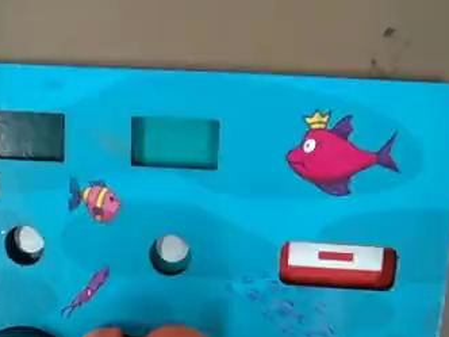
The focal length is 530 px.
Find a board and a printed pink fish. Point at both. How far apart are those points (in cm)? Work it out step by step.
Board: at (268, 214), depth ≈ 15.2 cm
Printed pink fish: at (102, 202), depth ≈ 15.5 cm
Gap in the image plane ≈ 4.9 cm
Depth gap = 15.5 − 15.2 = 0.3 cm
Straight-line distance = √(gap in the image plane² + depth gap²) = √(4.9² + 0.3²) = 4.9 cm
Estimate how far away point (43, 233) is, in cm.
15.8
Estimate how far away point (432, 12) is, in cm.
14.2
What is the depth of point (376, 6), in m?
0.14
